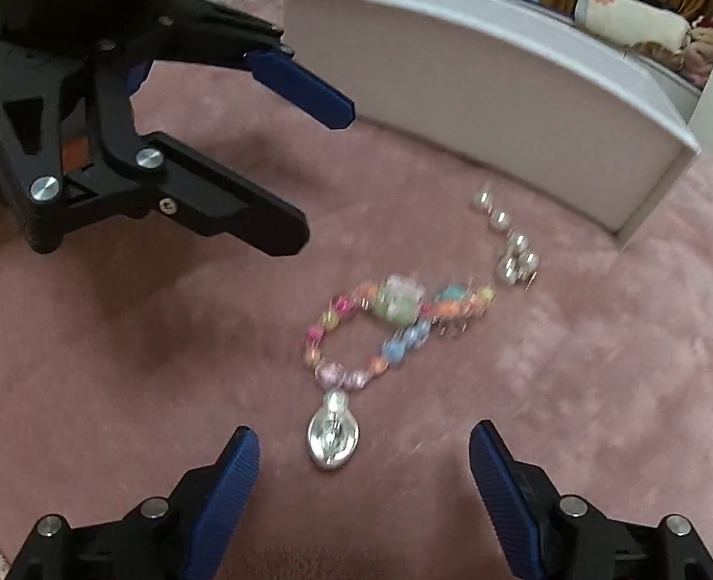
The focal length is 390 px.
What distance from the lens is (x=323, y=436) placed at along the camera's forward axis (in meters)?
0.14

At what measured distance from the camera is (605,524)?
60 mm

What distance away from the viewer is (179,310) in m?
0.17

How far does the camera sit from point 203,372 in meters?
0.15

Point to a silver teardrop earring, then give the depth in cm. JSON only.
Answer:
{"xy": [333, 436], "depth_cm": 13.5}

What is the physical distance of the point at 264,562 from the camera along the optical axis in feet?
0.35

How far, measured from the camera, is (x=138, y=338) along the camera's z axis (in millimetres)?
156

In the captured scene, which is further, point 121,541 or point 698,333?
point 698,333

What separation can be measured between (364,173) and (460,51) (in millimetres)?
98

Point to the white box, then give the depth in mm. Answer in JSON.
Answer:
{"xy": [493, 91], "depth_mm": 207}

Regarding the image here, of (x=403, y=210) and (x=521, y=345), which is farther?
(x=403, y=210)

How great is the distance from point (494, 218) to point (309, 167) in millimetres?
115

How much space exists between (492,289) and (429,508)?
110 mm

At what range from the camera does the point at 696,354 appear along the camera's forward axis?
6.50 inches

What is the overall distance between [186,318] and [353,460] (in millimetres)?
96

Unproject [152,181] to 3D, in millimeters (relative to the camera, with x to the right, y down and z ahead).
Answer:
(-52, -29, 86)

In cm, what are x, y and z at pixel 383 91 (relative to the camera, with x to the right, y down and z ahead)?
(1.7, -13.8, 24.4)

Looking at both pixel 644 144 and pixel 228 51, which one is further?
pixel 644 144

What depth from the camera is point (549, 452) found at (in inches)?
5.27
